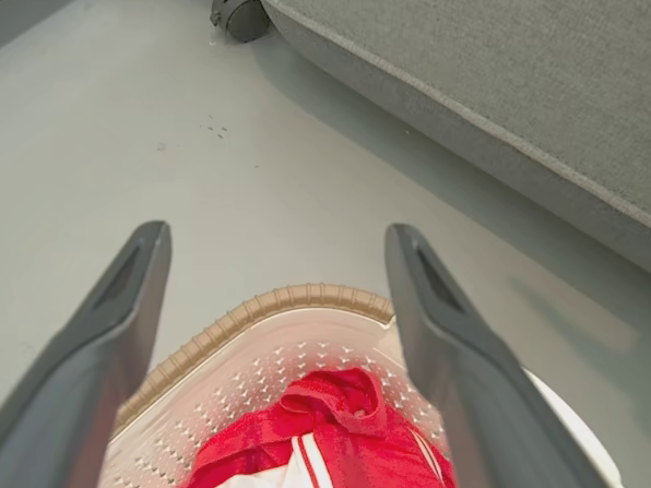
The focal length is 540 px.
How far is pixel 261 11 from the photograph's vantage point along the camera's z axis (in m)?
0.529

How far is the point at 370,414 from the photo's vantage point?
0.962 feet

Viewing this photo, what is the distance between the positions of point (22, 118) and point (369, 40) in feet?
1.122

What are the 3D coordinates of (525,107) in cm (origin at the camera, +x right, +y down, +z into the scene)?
(12.1, -8.3, 33.3)

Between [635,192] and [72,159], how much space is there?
1.426 feet

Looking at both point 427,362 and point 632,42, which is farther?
point 632,42

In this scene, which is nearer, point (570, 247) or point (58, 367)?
point (58, 367)

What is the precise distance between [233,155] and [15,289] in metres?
0.215

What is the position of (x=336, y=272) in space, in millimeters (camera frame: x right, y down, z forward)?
(9, 22, 434)

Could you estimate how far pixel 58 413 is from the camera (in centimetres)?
6.5

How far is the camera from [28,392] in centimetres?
6.7

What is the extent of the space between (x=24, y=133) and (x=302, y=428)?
1.251ft

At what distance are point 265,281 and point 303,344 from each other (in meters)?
0.145

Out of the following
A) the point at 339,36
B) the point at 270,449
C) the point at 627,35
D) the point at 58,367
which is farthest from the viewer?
the point at 339,36

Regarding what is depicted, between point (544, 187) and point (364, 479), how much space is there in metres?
0.230

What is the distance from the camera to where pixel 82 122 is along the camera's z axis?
0.485 meters

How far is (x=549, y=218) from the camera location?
47.2cm

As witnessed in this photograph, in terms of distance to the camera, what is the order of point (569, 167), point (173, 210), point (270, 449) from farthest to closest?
point (173, 210), point (569, 167), point (270, 449)

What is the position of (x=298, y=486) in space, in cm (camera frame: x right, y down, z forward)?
(-1.5, 13.2, 30.0)

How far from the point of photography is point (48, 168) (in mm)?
459

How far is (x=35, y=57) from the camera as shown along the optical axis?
0.520 meters

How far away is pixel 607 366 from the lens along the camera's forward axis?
0.418m

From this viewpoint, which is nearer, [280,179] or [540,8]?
[540,8]
